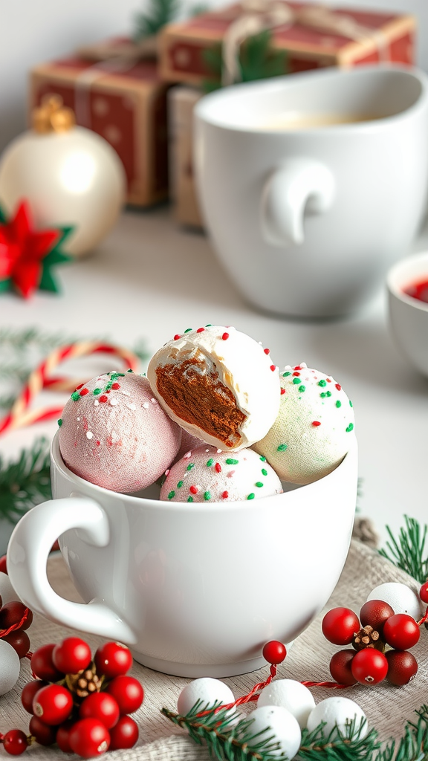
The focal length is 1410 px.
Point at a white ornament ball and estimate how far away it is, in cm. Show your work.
Location: (337, 716)
Edges: (309, 715), (365, 716)
Span in pixels = sqrt((365 - 309)**2 + (716 - 715)**2) = 56 px
Real span ~ 2.0 cm
Depth = focal length * real span / span in pixels = 1410 * 2.0 / 56 = 50.4 cm
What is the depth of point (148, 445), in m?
0.511
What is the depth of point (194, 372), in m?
0.507
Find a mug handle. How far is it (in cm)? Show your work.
Location: (36, 561)
Edges: (39, 504), (89, 632)
Span in pixels = sqrt((89 - 39)**2 + (632 - 504)**2) = 137 px
Real span ~ 4.8 cm
Depth = focal length * real span / span in pixels = 1410 * 4.8 / 137 = 49.4 cm
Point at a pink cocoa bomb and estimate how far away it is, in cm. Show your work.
Location: (118, 433)
Edges: (77, 389), (157, 477)
Span in pixels = sqrt((157 - 77)**2 + (477 - 389)**2) = 119 px
Real span ~ 4.3 cm
Depth = focal length * real span / span in pixels = 1410 * 4.3 / 119 = 50.9 cm
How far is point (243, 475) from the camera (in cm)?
50.6
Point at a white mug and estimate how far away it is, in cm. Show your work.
Location: (187, 566)
Edges: (7, 569), (342, 563)
Span in pixels = sqrt((342 - 7)**2 + (569 - 563)**2) = 335 px
Real span ~ 12.1 cm
Depth = focal length * real span / span in pixels = 1410 * 12.1 / 335 = 50.9 cm
